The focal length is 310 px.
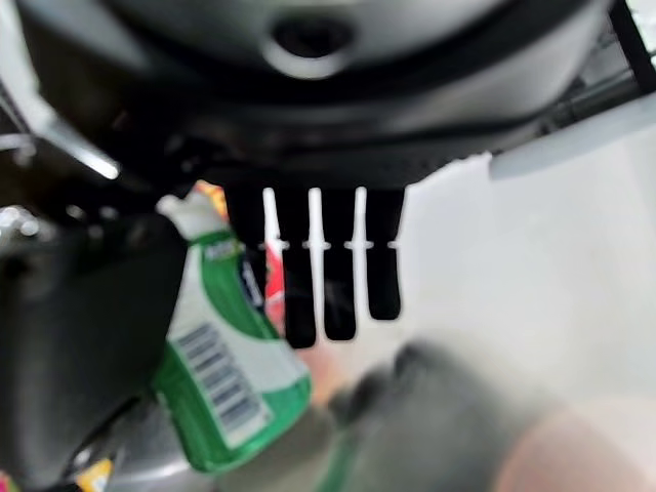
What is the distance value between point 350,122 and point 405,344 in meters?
0.090

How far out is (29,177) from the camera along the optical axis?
0.064 meters

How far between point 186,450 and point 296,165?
0.086 meters

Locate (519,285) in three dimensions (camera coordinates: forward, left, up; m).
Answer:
(0.121, -0.075, -0.011)

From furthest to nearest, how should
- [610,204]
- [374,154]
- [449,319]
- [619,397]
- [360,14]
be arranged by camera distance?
1. [610,204]
2. [449,319]
3. [619,397]
4. [374,154]
5. [360,14]

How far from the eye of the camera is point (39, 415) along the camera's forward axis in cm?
7.6

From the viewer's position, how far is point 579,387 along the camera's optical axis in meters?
0.096

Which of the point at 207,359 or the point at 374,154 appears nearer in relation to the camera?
the point at 374,154

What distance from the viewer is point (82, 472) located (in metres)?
0.086

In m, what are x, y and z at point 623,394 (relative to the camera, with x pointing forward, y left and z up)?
(0.091, -0.087, -0.040)

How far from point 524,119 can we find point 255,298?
0.296ft

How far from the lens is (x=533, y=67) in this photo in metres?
0.054

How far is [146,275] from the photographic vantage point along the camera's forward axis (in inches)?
2.86

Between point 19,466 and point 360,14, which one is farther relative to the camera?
point 19,466

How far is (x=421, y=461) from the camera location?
4.23 inches

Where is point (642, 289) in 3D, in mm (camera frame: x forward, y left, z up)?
(109, -111, -11)

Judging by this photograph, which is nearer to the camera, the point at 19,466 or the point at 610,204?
the point at 19,466

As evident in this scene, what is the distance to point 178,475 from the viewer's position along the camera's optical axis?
118 millimetres

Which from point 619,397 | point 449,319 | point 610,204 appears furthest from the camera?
point 610,204

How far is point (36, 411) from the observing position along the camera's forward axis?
0.246 feet

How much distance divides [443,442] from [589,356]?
0.184 ft

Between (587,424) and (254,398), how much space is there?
10.1 centimetres

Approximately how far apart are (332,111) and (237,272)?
0.072 m
